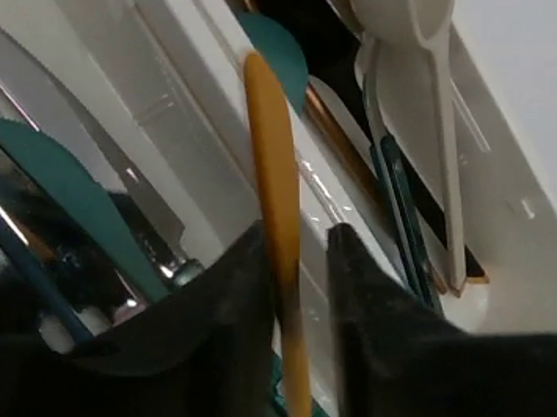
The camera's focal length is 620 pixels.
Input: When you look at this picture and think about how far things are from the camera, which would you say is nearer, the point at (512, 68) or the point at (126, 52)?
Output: the point at (126, 52)
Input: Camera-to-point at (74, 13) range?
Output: around 19.6 centimetres
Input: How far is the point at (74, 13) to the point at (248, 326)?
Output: around 14.1 centimetres
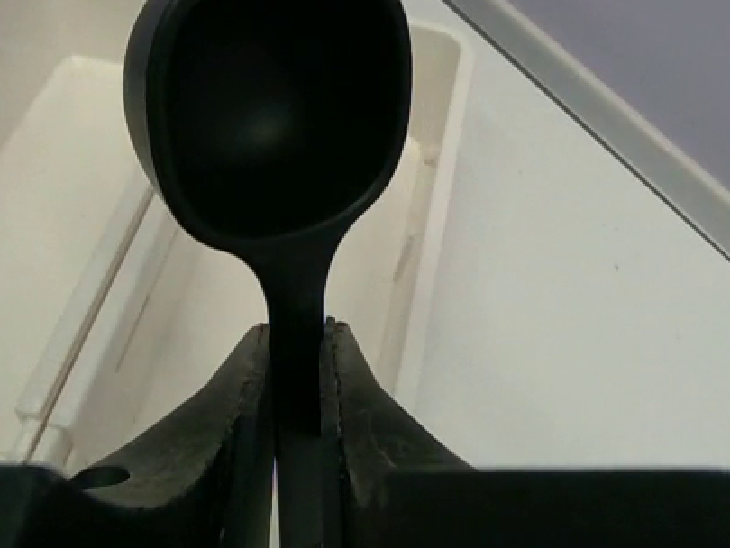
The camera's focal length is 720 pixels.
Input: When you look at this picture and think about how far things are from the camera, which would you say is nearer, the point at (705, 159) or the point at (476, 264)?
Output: the point at (476, 264)
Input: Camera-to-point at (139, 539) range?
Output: around 4.2 centimetres
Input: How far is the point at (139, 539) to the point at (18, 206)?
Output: around 28.2 centimetres
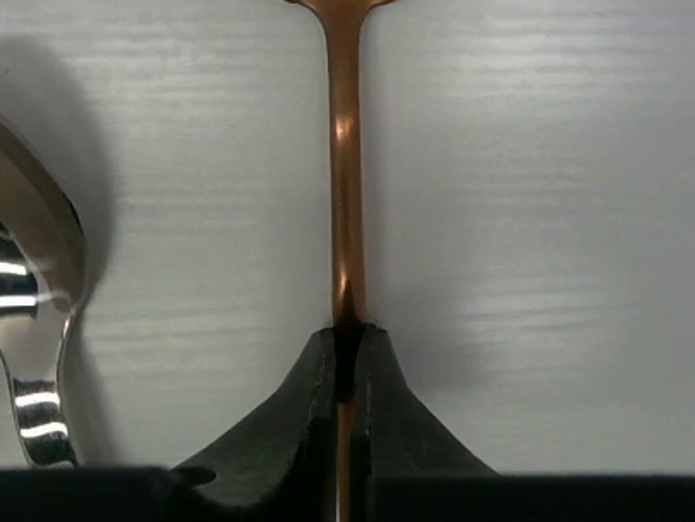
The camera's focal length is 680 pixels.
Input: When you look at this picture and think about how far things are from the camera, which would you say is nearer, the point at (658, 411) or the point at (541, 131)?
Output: the point at (541, 131)
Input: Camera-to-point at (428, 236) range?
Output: around 14.2 centimetres
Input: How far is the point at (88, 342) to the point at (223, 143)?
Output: around 5.5 centimetres
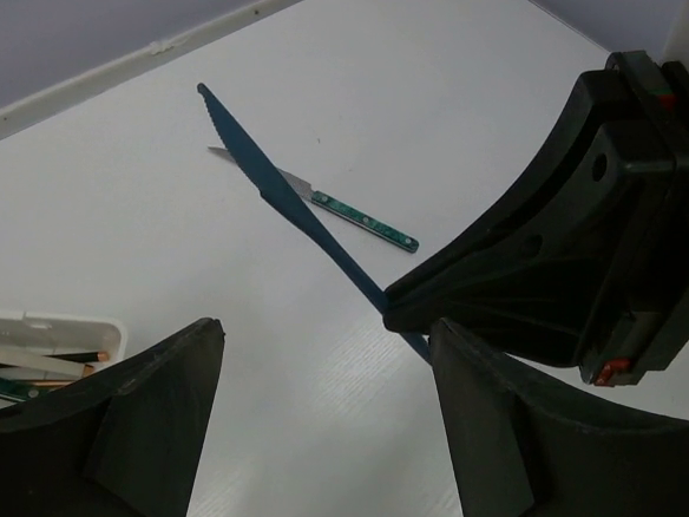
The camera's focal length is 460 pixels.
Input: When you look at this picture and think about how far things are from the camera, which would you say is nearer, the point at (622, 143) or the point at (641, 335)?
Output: the point at (622, 143)
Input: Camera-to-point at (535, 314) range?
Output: around 17.8 centimetres
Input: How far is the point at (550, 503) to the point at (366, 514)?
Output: around 30.7 centimetres
